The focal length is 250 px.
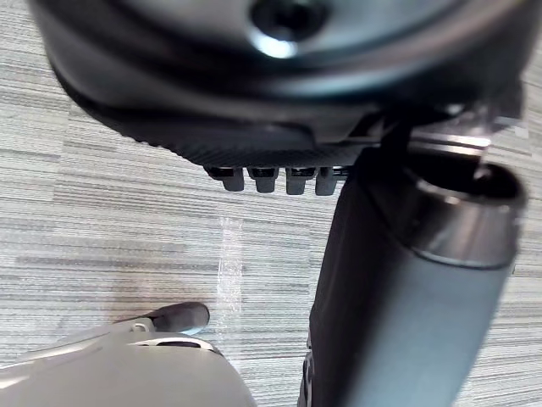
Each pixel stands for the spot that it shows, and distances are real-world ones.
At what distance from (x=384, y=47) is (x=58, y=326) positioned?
63.0 centimetres

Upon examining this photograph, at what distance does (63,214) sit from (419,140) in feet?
1.980

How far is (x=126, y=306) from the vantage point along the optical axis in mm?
480

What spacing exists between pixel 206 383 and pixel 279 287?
0.401 metres

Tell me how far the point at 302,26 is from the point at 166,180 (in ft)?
1.779

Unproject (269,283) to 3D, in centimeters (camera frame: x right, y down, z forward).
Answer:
(-2.5, 14.9, 55.5)

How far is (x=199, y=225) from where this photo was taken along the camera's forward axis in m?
0.529

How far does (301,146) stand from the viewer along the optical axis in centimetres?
5.7

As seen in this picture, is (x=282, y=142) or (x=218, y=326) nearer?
(x=282, y=142)

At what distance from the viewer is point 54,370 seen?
0.147m

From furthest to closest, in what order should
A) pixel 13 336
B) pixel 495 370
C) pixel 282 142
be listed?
1. pixel 495 370
2. pixel 13 336
3. pixel 282 142

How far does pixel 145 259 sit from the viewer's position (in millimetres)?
496

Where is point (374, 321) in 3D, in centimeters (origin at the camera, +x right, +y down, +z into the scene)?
(1.7, 1.9, 4.6)

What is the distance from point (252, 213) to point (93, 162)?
0.325 metres

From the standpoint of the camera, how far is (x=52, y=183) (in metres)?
0.469

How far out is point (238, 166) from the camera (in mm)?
80

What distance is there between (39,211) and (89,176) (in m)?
0.104

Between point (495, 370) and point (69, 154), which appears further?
point (495, 370)

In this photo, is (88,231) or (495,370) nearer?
(88,231)

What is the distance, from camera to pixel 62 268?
0.461 meters

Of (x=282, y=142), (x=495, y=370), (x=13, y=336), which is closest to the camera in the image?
(x=282, y=142)

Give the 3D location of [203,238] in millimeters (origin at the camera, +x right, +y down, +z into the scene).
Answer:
(-162, 48, 528)

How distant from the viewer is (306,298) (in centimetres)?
57.2
